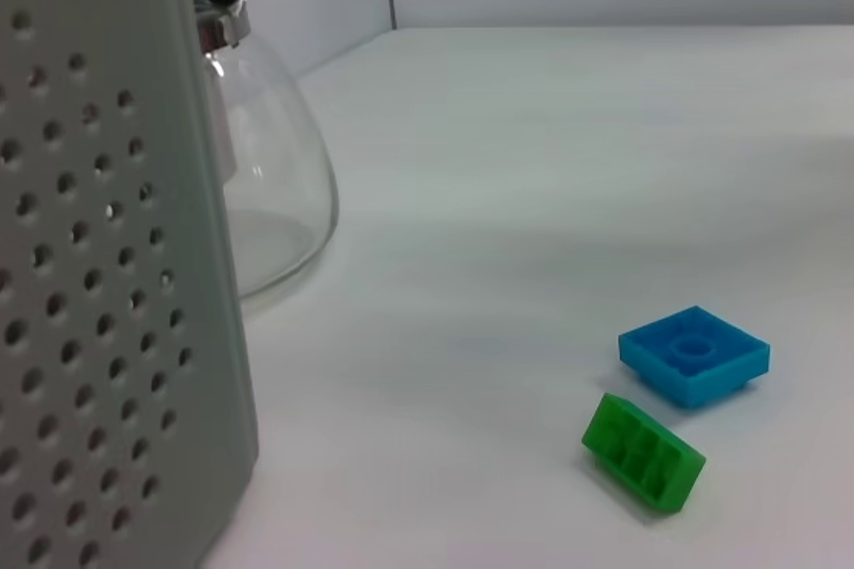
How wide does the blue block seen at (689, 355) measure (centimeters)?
Approx. 3.5 cm.
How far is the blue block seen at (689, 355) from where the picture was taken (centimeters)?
Approx. 28.0 cm.
